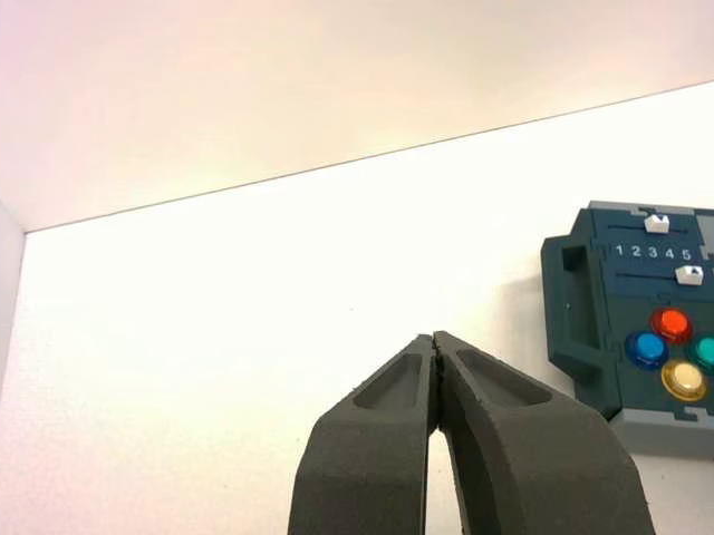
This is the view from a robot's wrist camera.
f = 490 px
Could you work out the distance between the worktop at [266, 368] and the spot at pixel [594, 488], in centimetres?
Answer:
~42.5cm
For this photo, is the spot at pixel [625, 512] or the spot at pixel [249, 91] closer to the camera?
Answer:
the spot at pixel [625, 512]
For the log: distance between the spot at pixel [434, 126] and the spot at pixel [249, 91], in centimetres?
Answer:
~23.0cm
Quick sanity check: the worktop at [266, 368] more than 90cm out from the camera?
Answer:
no
